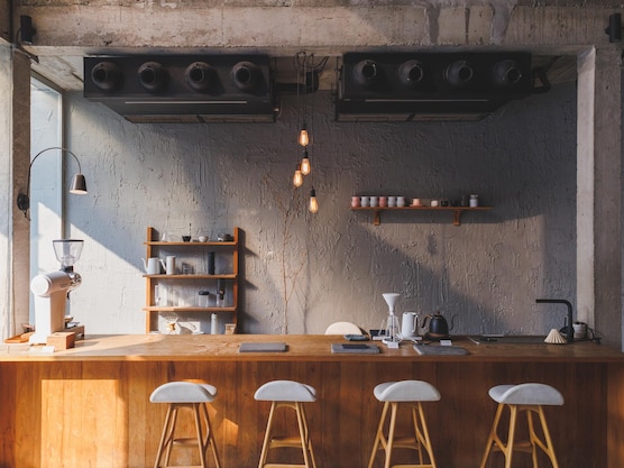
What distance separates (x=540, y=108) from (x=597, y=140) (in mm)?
1836

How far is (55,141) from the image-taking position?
5.21m

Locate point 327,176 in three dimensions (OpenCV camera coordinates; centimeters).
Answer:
(17, -65, 534)

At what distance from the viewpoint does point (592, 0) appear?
12.3 feet

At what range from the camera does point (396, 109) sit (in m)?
4.17

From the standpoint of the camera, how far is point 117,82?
146 inches

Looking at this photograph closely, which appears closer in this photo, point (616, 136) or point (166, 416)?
point (166, 416)

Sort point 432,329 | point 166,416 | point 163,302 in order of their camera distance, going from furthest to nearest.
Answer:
point 163,302 → point 432,329 → point 166,416

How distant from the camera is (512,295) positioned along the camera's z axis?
5.35m

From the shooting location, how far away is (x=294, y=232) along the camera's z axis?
5332 millimetres

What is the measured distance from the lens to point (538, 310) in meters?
5.35

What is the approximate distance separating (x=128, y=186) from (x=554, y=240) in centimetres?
483

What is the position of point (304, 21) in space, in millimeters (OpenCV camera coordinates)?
(-58, -1649, 3678)

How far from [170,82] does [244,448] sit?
284cm

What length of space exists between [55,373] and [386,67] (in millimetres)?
3354

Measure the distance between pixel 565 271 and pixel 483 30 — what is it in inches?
117

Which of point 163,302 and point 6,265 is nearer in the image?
point 6,265

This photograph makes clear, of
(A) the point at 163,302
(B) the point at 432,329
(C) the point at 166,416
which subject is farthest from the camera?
(A) the point at 163,302

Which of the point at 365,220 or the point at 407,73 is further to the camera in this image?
the point at 365,220

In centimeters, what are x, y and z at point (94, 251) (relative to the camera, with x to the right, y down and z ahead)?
(-246, 20, 529)

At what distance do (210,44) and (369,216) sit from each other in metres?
2.55

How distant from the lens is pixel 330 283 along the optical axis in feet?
17.5

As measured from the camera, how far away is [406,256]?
536 centimetres
